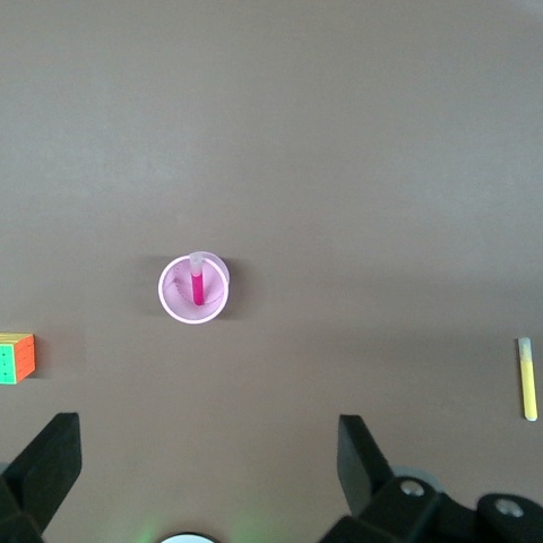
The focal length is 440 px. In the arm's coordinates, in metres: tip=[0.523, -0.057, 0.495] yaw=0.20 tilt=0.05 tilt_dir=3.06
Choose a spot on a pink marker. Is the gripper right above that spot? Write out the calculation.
Pink marker: pixel (195, 259)
Spot straight below the gripper: (248, 293)
Offset right in the picture ≈ -0.068 m
Offset up in the picture ≈ 0.055 m
Picture right, in the arm's axes = (cos(yaw), sin(yaw)) = (cos(0.20), sin(0.20)) = (0.980, 0.199)
Picture up, in the arm's axes = (-sin(yaw), cos(yaw)) = (-0.199, 0.980)
Move = offset right × picture right + offset up × picture up = -0.068 × (0.980, 0.199) + 0.055 × (-0.199, 0.980) = (-0.078, 0.040) m
New position = tip + move = (0.523, -0.057) + (-0.078, 0.040) = (0.445, -0.017) m
Distance to move = √((-0.078)² + 0.040²) = 0.088 m
Lined up (within 0.02 m)? 0.088 ≥ 0.02, so no
